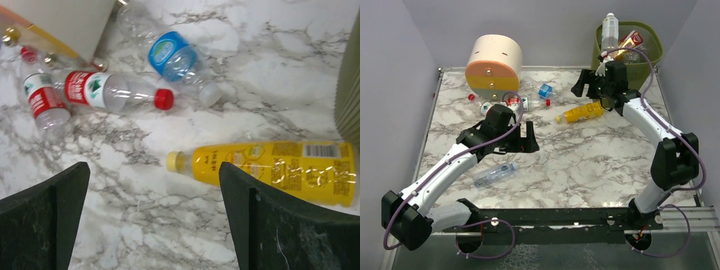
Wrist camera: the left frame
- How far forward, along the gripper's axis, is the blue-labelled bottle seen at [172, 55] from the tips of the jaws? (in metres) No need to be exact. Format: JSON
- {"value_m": 0.23}
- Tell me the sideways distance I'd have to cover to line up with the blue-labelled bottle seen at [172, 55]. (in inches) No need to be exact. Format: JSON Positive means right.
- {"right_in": 1}
